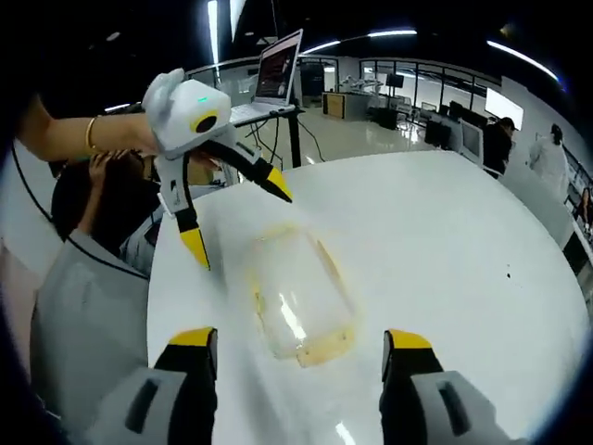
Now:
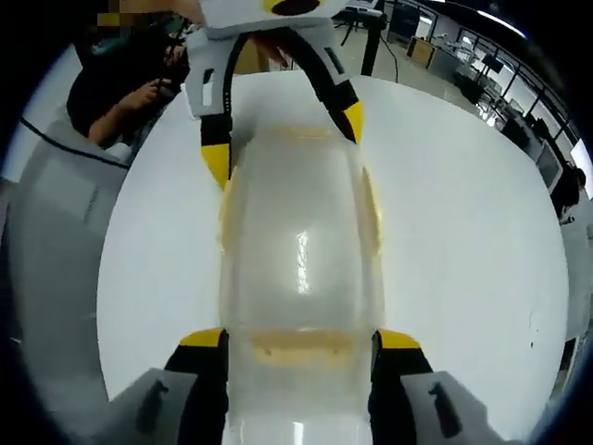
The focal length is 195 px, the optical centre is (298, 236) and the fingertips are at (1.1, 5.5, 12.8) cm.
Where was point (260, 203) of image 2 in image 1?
[268, 286]
